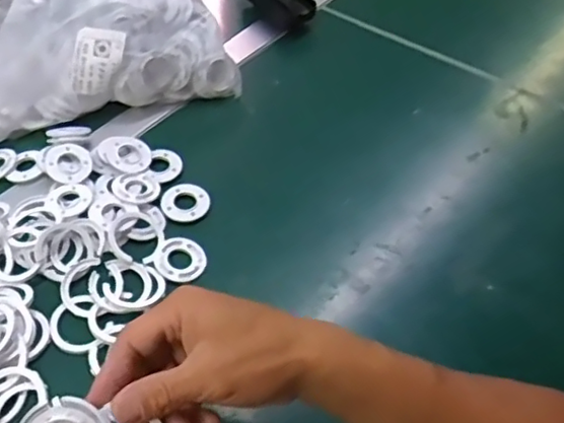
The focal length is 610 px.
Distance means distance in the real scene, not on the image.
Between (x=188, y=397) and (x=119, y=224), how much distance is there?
23.1 cm

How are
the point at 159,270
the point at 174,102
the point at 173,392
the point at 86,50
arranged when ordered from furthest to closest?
1. the point at 174,102
2. the point at 86,50
3. the point at 159,270
4. the point at 173,392

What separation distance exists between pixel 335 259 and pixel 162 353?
0.210m

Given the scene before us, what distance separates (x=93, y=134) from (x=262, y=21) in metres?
0.283

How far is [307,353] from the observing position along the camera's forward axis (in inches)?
13.35

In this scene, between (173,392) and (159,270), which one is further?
(159,270)

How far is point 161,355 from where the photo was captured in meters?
0.373

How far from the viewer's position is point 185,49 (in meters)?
0.631

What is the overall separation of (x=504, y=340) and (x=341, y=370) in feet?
0.722

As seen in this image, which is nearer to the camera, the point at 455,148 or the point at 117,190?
the point at 117,190

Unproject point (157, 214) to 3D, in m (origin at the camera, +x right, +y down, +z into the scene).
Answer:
(-0.115, 0.003, 0.548)

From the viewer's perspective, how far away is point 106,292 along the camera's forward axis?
0.483m

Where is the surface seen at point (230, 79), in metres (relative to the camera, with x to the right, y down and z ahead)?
(-0.058, -0.144, 0.657)

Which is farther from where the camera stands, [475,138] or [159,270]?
[475,138]

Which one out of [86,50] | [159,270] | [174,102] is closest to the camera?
[159,270]

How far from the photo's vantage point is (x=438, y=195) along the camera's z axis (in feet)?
1.935

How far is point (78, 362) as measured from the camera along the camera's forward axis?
0.448 m

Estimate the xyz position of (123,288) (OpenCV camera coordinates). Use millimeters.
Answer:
(-132, 63, 489)

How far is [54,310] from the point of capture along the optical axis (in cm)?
47.3

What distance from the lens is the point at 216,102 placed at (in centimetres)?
66.2

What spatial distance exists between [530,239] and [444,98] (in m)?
0.193

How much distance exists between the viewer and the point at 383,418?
1.185 feet

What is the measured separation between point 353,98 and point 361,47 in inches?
4.02
